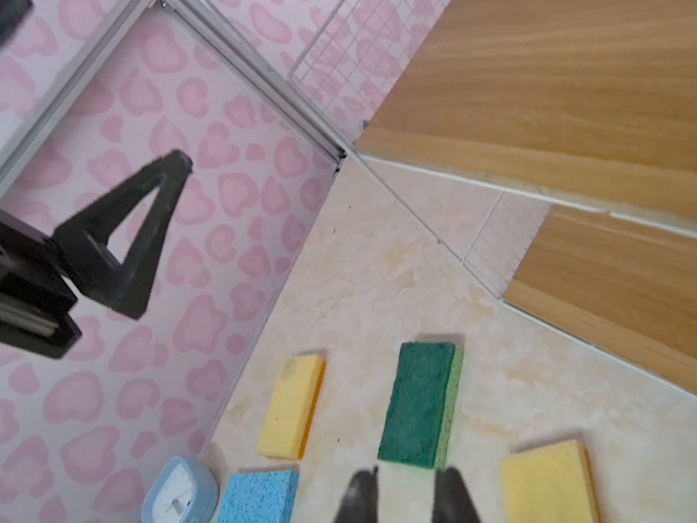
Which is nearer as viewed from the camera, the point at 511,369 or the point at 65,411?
the point at 511,369

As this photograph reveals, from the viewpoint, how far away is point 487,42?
12.38 inches

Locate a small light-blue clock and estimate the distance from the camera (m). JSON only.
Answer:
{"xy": [181, 503], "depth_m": 0.694}

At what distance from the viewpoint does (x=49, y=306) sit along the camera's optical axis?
0.25 metres

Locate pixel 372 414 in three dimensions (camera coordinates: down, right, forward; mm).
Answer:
(158, 31, 582)

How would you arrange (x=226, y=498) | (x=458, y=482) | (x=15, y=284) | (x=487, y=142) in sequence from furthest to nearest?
(x=226, y=498)
(x=487, y=142)
(x=15, y=284)
(x=458, y=482)

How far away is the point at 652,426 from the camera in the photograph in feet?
1.22

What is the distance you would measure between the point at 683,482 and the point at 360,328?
0.39 metres

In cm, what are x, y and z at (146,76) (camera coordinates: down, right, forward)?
(-26.4, -29.9, 77.3)

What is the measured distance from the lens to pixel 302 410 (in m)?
0.64

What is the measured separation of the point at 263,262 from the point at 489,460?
0.56 metres

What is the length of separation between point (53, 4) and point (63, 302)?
61.7 cm

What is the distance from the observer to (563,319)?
1.475 ft

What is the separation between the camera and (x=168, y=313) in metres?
0.82

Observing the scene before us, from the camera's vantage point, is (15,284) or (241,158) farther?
(241,158)

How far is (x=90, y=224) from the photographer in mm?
273

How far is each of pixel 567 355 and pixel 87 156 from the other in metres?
0.67

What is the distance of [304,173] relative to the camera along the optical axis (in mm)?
951
